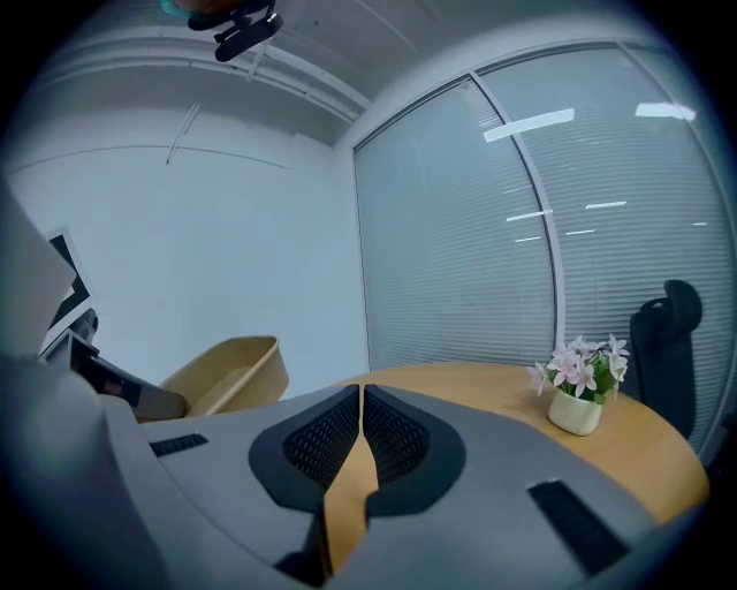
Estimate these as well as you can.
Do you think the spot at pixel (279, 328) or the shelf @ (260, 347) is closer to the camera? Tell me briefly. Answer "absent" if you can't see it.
absent
How far does the spot at pixel (287, 214) lie from the point of view of this shot in centimetres? Tell me briefly.
103.7 centimetres from the camera.
Can you see the tabletop?
Yes.
Can you measure the spot at pixel (408, 243) to the container @ (225, 376) in centimetres? Tell me briefly. Answer "absent" if you can't see it.
Roughly 93.0 centimetres.
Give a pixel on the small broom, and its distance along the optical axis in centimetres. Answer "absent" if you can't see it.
absent
What's the camera depth reading for the spot at pixel (283, 156) in centimetres? Tell me briefly.
The spot at pixel (283, 156) sits about 97.8 centimetres away.
